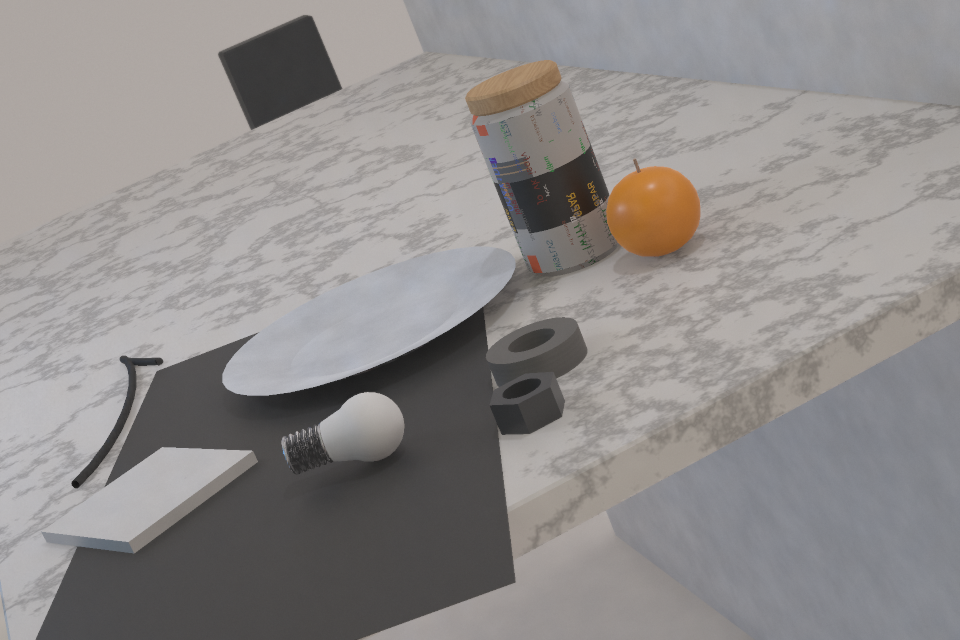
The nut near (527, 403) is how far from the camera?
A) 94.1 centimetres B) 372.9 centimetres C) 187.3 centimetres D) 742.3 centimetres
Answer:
A
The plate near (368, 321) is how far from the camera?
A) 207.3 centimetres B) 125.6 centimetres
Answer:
B
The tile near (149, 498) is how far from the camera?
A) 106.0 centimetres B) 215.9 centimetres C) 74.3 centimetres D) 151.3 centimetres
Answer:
A
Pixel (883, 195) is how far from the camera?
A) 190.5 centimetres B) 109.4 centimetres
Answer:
B
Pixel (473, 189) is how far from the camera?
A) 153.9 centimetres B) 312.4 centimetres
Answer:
A
